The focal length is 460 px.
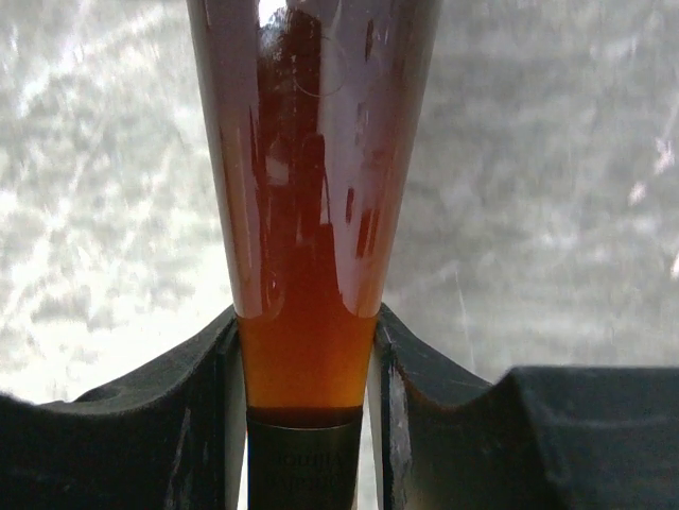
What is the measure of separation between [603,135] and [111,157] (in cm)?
20.0

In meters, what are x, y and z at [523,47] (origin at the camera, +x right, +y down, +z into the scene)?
(0.070, -0.079, 0.175)

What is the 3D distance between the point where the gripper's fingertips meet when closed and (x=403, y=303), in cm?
5.4

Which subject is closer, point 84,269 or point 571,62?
point 571,62

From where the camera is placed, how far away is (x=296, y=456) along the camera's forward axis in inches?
4.50

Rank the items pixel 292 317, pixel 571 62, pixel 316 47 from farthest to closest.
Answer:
pixel 571 62 → pixel 292 317 → pixel 316 47

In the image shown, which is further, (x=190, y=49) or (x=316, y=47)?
(x=190, y=49)

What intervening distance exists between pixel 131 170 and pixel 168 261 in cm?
4.2

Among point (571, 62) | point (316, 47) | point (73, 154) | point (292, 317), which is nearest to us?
point (316, 47)

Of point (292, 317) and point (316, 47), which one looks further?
point (292, 317)

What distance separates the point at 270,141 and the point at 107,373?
16.4 cm

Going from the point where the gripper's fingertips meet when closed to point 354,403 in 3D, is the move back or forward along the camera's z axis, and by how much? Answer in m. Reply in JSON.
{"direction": "back", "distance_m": 0.031}

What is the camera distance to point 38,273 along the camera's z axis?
0.204 metres

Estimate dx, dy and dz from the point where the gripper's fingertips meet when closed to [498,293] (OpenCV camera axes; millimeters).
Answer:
(72, -2, 36)

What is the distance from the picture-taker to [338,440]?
11.7 centimetres

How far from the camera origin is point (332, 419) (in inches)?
4.52

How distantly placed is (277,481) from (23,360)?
0.161 m

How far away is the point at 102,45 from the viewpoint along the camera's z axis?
0.191 m

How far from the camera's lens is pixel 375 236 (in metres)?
0.108

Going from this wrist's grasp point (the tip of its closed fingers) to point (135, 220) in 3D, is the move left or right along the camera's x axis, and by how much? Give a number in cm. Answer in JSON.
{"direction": "left", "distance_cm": 8.0}

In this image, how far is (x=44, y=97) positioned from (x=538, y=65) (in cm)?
20.5

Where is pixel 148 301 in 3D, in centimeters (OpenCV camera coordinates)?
(-8.4, 2.0, 20.1)

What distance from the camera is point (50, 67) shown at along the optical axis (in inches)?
7.64

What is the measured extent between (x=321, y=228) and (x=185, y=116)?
0.121 meters

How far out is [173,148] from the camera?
19.2 cm

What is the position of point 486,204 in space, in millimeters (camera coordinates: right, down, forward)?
(58, -20, 182)

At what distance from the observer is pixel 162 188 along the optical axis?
0.639ft
